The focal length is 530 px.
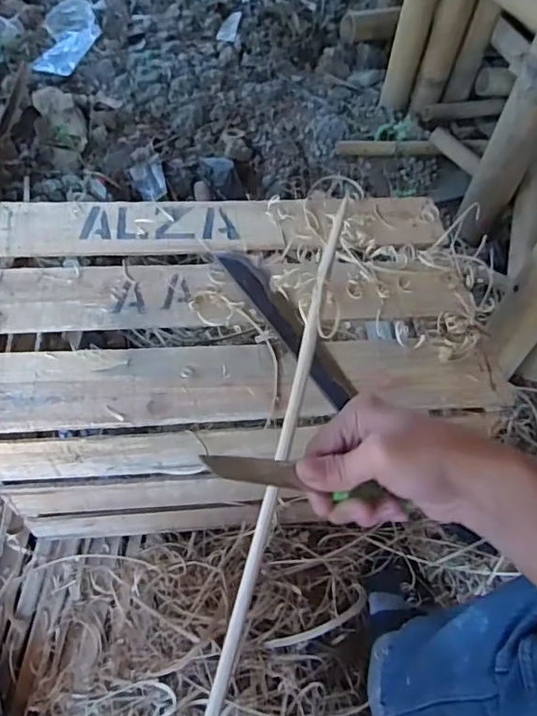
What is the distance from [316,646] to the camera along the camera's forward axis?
72.8 centimetres

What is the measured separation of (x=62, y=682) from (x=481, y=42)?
5.413 ft

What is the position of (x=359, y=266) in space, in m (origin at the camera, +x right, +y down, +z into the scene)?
(0.109, -0.112, 0.665)

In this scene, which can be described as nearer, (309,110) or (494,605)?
(494,605)

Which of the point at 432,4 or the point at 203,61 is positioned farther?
the point at 203,61

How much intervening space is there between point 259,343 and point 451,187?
979 millimetres

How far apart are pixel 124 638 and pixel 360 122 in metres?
1.359

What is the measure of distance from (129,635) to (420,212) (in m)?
0.717

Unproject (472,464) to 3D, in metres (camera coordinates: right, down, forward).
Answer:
(0.116, 0.061, 0.313)

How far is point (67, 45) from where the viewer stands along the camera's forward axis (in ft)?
5.081

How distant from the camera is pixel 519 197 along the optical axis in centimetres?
123.3

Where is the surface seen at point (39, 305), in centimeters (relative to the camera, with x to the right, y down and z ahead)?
(-26.5, -6.0, 59.6)

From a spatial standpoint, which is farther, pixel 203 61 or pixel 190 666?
pixel 203 61

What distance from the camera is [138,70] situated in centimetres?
154.4

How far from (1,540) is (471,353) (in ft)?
2.366

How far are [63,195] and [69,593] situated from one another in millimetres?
928

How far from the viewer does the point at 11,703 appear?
0.666m

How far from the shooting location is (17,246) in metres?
0.648

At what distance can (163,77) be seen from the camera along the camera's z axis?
5.027ft

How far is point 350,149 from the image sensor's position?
4.617 feet

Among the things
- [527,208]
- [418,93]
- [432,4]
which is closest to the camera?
[527,208]

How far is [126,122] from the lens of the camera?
56.64 inches

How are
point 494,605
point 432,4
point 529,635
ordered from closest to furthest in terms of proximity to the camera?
point 529,635 → point 494,605 → point 432,4
